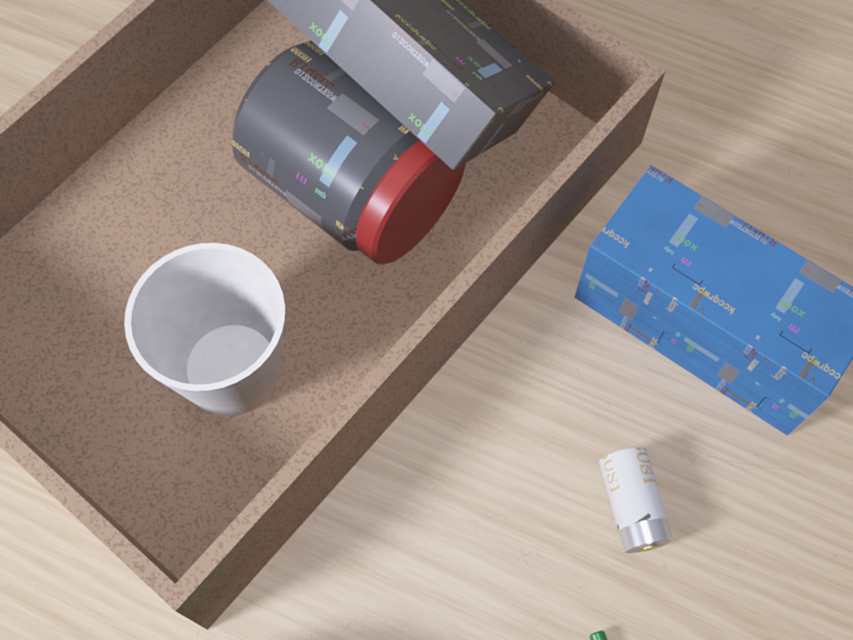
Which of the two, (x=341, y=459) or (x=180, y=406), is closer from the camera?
(x=341, y=459)

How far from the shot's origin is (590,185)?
62.4 centimetres

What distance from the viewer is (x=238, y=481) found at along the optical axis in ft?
1.91

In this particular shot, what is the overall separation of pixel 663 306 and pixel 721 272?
0.03 metres

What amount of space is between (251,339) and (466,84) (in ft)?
0.62

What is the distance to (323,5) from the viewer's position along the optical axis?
556 mm

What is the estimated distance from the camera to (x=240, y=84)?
0.68 m

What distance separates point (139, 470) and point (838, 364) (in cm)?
36.9

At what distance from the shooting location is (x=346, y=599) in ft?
1.84

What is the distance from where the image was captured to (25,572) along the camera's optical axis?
1.864 ft

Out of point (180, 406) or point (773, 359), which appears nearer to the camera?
point (773, 359)

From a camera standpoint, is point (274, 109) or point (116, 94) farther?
point (116, 94)

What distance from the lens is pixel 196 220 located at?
64.3cm

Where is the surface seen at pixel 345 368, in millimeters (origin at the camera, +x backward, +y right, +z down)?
(-607, -46, 27)

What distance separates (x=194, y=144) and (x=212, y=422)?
0.591 ft

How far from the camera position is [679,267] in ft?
1.83

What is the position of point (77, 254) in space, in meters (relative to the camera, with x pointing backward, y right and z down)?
(-0.635, -0.205, -0.038)
